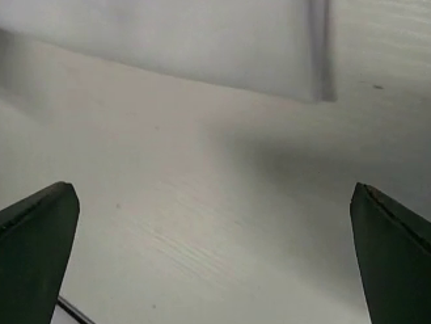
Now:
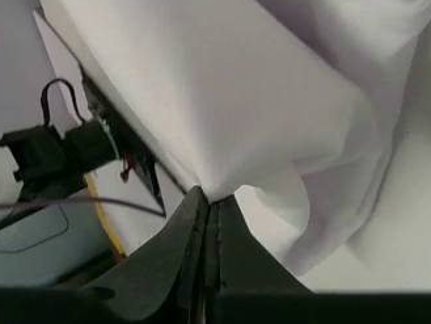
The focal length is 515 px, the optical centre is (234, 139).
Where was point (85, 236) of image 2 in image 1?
out of view
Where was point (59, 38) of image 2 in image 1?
out of view
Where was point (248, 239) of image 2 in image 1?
on the gripper
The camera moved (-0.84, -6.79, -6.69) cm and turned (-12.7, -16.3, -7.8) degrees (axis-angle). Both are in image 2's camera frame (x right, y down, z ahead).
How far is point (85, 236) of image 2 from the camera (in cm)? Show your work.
Match in image 1: out of view, so can't triangulate
Estimated depth ≈ 463.6 cm
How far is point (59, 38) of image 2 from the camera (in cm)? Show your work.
Match in image 1: out of view, so can't triangulate
Estimated depth ≈ 76.5 cm
